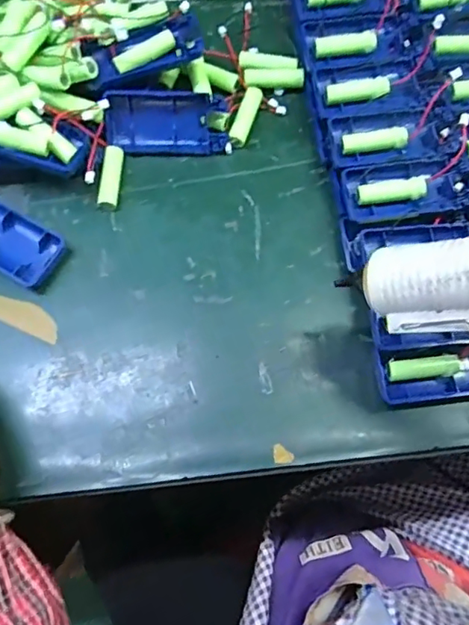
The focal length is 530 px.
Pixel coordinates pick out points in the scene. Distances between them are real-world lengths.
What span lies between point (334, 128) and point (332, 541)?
0.408 meters

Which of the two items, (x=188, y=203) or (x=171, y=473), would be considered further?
(x=188, y=203)

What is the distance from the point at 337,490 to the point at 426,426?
9.36 inches

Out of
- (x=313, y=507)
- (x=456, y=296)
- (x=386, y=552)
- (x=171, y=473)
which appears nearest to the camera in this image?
(x=456, y=296)

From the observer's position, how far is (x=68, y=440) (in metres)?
0.360

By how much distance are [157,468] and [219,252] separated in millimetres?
164

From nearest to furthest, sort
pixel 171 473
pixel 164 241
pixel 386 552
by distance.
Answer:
pixel 171 473
pixel 164 241
pixel 386 552

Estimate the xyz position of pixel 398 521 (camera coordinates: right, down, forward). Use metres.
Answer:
(0.174, 0.223, 0.556)

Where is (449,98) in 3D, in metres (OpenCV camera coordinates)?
(0.168, -0.168, 0.418)

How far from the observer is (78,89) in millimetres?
408

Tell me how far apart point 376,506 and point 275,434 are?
0.976ft

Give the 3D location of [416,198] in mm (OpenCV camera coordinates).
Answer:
(135, -84, 394)

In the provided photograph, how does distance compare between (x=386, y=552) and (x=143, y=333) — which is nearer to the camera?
(x=143, y=333)

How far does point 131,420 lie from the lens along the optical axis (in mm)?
365

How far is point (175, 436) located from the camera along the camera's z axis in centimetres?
36.2

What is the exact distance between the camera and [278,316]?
0.389m

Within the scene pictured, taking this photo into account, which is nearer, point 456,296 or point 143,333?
point 456,296

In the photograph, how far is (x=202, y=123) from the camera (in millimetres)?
429

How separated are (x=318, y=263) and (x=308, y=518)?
315 mm

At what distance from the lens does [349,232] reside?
395mm

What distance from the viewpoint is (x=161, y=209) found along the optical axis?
41.6 centimetres

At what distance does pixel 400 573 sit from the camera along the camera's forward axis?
489 mm

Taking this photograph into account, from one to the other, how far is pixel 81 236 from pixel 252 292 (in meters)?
0.138
